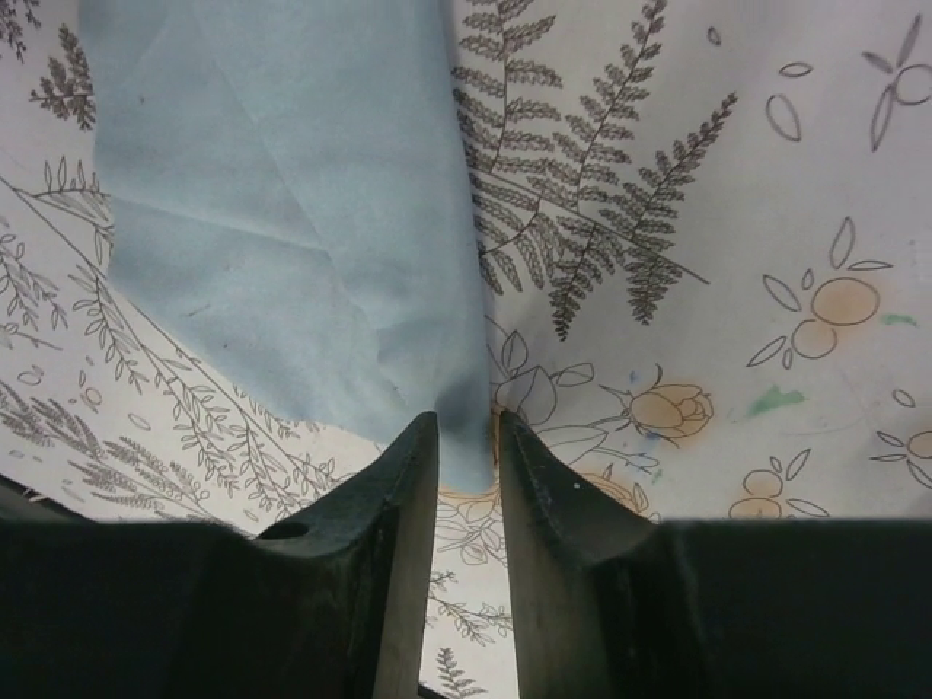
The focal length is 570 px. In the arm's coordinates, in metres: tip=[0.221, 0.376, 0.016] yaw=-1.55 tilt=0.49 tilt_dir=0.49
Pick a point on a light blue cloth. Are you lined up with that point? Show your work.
Light blue cloth: at (283, 168)
Spot straight below the gripper: (467, 424)
Gap right in the image ≈ -0.043 m
Gap up in the image ≈ 0.065 m
Image right, in the arm's axes = (cos(yaw), sin(yaw)) = (cos(-1.55), sin(-1.55)) = (0.021, -1.000)
Image up, in the arm's axes = (-sin(yaw), cos(yaw)) = (1.000, 0.021)
Move = gap right × image right + gap up × image up = -0.043 × (0.021, -1.000) + 0.065 × (1.000, 0.021) = (0.064, 0.044) m
New position = tip + move = (0.221, 0.376) + (0.064, 0.044) = (0.285, 0.420) m
Length of the move = √(0.064² + 0.044²) = 0.078 m
Lined up (within 0.02 m)? 0.078 ≥ 0.02, so no
